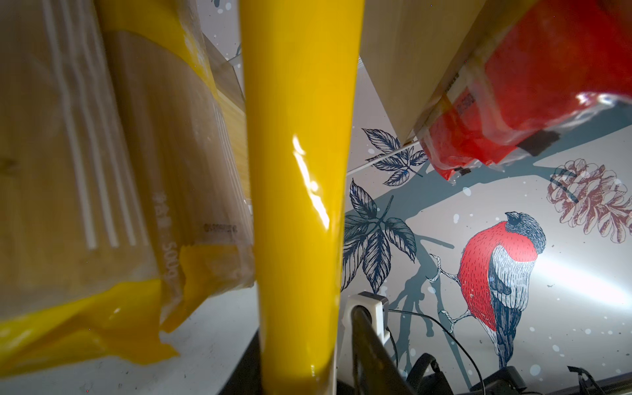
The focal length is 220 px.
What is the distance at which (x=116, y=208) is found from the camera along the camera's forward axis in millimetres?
66

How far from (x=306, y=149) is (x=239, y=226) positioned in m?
0.093

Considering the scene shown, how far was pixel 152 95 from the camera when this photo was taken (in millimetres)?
105

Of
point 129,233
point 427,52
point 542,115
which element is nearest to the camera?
point 129,233

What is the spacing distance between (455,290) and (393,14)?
2.197 ft

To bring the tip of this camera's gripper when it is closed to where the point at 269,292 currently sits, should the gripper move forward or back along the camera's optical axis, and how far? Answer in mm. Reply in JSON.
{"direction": "back", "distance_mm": 37}

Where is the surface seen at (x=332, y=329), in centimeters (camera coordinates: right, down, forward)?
(0.5, 3.7, 6.4)

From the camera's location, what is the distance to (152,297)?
7.0 cm

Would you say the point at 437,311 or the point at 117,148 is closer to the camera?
the point at 117,148

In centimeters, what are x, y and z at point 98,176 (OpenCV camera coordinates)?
(-6.3, -0.4, 6.4)

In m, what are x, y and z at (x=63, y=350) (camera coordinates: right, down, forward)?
(-0.055, 0.032, 0.049)

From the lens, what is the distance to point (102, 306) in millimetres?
55

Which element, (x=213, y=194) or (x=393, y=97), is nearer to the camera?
(x=213, y=194)

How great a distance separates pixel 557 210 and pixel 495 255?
18.0 centimetres

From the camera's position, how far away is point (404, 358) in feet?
2.060

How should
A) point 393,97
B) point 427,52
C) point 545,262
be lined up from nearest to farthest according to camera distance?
1. point 427,52
2. point 393,97
3. point 545,262

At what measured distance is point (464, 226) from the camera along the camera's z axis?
61.4 centimetres

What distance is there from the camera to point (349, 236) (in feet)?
2.265

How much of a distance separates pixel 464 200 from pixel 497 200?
0.078 metres

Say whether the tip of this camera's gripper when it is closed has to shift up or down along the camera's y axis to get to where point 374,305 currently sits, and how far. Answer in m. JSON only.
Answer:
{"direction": "down", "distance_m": 0.050}

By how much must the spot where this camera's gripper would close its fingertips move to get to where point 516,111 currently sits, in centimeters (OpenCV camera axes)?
(9.3, -8.5, 0.7)

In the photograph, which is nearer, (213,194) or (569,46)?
(569,46)

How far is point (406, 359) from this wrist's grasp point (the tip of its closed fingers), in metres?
0.708

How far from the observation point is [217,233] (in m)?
0.105

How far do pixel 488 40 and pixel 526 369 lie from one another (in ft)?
2.639

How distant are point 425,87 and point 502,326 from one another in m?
0.710

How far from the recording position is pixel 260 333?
0.210 ft
